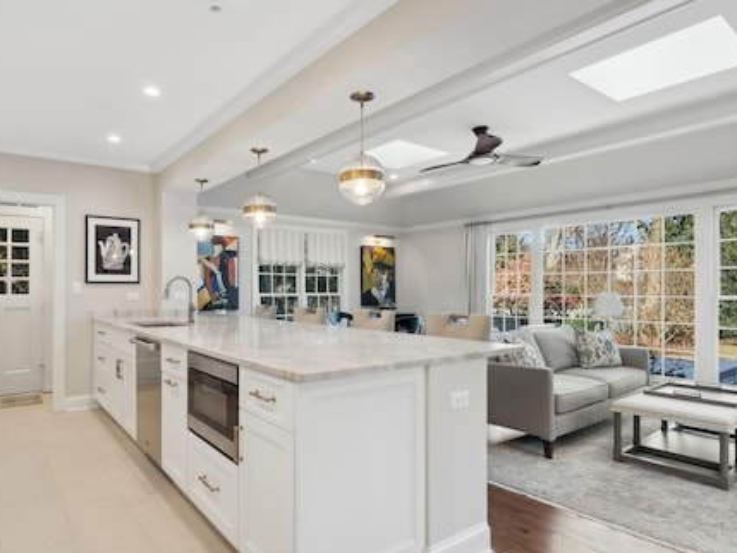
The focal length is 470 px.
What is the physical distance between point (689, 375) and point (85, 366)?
661 centimetres

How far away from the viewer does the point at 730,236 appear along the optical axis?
5431 mm

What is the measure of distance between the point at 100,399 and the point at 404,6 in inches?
167

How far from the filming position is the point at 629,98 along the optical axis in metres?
4.42

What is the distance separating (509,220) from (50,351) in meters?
6.31

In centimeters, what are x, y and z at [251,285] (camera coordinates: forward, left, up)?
(651, 171, -14)

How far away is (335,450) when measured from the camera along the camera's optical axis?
1706 mm

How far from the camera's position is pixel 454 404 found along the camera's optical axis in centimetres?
214

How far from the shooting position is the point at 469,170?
618 centimetres

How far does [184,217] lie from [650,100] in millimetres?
4616

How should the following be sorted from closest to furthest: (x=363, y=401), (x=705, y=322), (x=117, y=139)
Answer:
(x=363, y=401), (x=117, y=139), (x=705, y=322)

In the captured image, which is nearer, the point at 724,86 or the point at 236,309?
the point at 724,86

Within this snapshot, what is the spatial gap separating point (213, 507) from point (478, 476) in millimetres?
1263

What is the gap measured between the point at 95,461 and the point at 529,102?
14.9ft

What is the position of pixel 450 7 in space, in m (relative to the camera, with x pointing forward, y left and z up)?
(2.08, -0.32, 1.12)

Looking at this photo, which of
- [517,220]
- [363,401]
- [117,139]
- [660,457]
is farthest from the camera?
[517,220]

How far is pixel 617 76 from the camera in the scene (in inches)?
158

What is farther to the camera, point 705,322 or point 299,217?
point 299,217

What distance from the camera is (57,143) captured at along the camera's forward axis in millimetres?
4212

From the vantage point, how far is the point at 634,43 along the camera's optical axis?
3.37 metres

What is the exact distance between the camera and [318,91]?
2.82 metres

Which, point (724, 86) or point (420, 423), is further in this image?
point (724, 86)

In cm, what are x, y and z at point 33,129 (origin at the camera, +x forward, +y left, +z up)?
(385, 300, 131)
